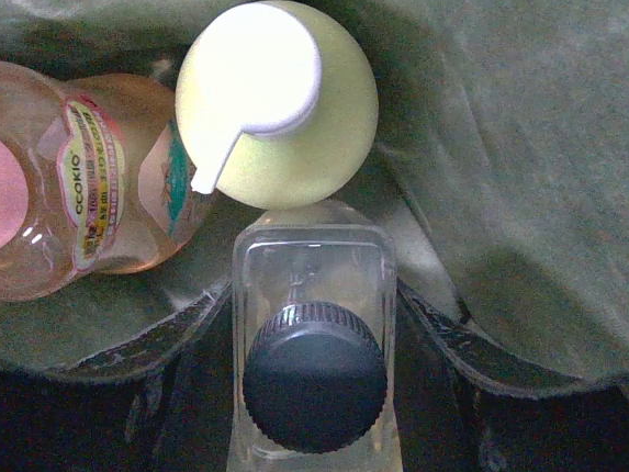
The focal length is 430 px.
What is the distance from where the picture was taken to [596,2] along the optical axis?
2.69 inches

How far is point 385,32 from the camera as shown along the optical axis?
15.4 centimetres

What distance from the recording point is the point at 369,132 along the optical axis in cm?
15.8

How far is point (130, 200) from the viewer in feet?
0.446

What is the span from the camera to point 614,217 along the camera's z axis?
9.1cm

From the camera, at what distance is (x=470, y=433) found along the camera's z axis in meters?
0.066

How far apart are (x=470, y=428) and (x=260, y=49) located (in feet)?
0.296

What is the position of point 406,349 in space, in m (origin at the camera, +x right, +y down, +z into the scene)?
(0.024, 0.030, 0.113)

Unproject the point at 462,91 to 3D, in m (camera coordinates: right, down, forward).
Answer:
(0.044, -0.043, 0.127)

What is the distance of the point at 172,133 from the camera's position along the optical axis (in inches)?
6.88

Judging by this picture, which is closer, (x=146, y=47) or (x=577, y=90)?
(x=577, y=90)

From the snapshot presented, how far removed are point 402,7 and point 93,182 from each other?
10.6 cm

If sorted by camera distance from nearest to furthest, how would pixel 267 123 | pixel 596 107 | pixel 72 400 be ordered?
pixel 72 400 < pixel 596 107 < pixel 267 123

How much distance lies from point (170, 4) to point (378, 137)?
4.87 inches

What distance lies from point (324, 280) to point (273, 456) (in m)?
0.050

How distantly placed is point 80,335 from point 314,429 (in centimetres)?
14.1

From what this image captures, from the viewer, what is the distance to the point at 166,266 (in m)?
0.278

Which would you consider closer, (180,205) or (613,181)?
(613,181)

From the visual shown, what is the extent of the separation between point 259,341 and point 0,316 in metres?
0.117

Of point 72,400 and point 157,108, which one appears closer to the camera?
point 72,400

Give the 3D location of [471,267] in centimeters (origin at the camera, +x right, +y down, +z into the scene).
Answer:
(7.8, 1.6, 21.3)

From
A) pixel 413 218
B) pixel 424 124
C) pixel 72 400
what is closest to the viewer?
pixel 72 400

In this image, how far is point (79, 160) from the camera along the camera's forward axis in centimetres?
10.9
